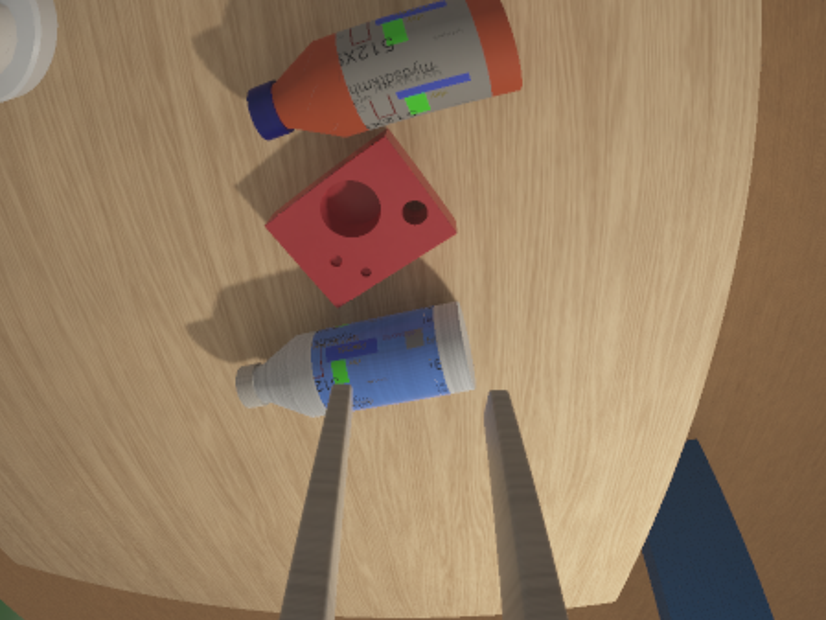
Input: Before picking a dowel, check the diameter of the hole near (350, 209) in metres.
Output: Approx. 0.03 m.
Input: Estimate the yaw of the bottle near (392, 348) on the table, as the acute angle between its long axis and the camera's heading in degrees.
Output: Approx. 73 degrees.
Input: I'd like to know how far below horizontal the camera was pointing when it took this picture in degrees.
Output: Approx. 59 degrees.
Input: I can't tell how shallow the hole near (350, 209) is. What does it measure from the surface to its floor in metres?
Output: Approx. 0.02 m.
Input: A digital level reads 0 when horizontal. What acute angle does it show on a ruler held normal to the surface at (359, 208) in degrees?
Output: Approx. 90 degrees.
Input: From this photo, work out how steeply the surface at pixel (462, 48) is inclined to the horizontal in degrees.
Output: Approx. 4 degrees.
